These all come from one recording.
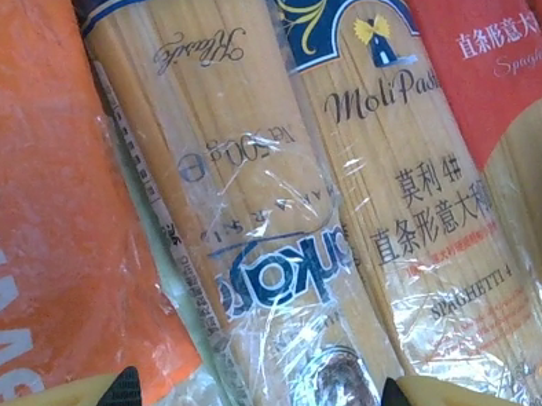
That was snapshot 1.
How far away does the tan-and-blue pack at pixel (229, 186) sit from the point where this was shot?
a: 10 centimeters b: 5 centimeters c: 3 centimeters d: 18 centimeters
d: 18 centimeters
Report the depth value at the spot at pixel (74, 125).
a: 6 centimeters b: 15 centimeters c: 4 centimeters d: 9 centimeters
b: 15 centimeters
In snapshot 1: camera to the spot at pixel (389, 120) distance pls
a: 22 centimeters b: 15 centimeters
a: 22 centimeters
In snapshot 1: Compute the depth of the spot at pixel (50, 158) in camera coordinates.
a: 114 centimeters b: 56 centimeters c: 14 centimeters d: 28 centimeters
c: 14 centimeters
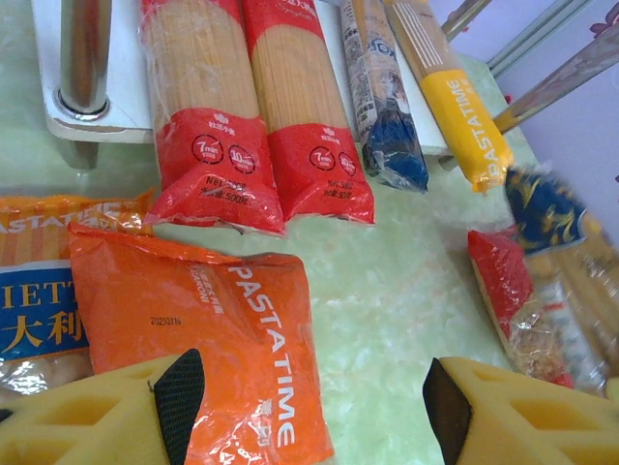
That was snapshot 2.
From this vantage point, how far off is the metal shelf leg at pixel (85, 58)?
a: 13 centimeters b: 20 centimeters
b: 20 centimeters
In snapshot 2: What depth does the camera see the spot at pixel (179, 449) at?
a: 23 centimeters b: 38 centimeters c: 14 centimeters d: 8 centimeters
d: 8 centimeters
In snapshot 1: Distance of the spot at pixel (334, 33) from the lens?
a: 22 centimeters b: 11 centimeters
a: 22 centimeters
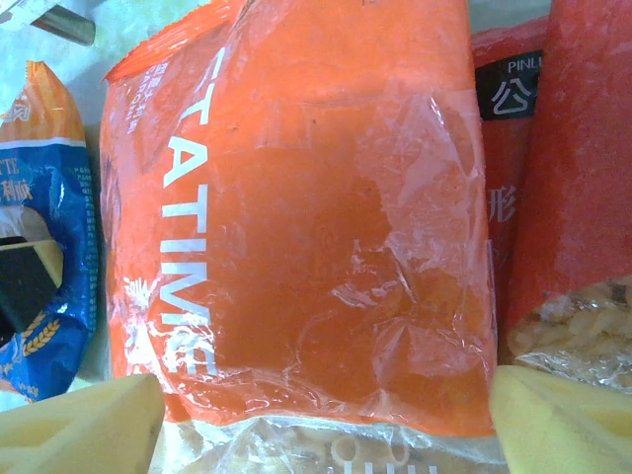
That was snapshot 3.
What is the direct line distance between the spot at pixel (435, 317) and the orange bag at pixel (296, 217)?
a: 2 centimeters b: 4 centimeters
b: 4 centimeters
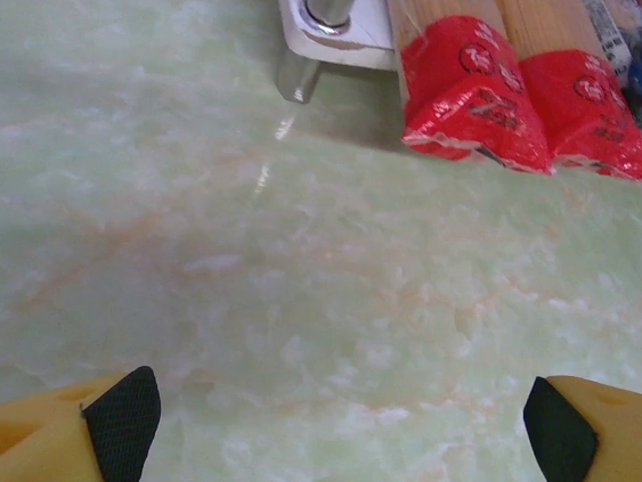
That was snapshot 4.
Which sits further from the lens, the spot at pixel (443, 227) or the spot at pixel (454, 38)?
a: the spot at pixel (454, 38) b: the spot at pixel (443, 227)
b: the spot at pixel (443, 227)
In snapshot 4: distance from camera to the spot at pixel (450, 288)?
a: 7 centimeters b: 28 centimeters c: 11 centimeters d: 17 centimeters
b: 28 centimeters
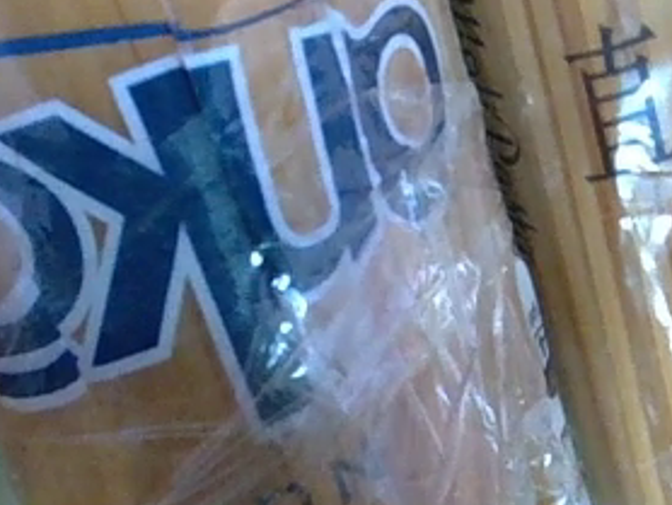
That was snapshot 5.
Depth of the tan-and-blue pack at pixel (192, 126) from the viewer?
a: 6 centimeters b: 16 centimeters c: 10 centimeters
a: 6 centimeters
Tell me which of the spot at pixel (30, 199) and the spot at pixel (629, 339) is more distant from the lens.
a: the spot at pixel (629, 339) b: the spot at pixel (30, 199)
a: the spot at pixel (629, 339)
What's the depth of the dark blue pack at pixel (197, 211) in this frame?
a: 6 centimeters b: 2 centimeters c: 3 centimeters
a: 6 centimeters
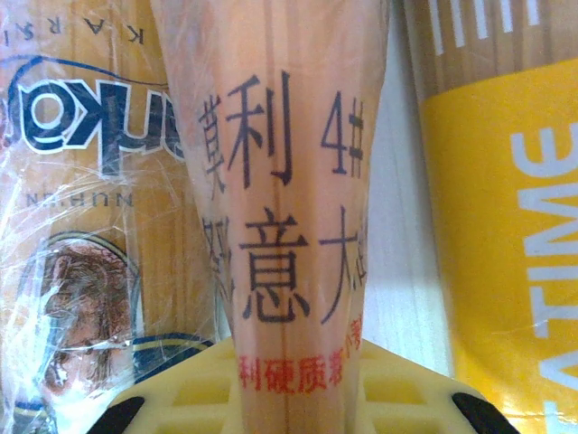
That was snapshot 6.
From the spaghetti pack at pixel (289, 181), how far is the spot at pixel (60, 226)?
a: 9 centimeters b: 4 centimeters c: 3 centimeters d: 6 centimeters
d: 6 centimeters
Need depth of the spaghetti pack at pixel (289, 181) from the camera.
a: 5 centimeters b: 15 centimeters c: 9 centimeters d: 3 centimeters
a: 5 centimeters
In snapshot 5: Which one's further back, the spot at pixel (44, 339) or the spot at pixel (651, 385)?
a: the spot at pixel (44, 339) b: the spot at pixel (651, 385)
b: the spot at pixel (651, 385)
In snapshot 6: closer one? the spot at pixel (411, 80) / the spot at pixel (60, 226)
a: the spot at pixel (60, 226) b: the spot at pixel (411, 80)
a: the spot at pixel (60, 226)
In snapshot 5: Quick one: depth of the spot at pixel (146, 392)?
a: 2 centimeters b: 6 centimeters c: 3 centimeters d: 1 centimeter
b: 6 centimeters
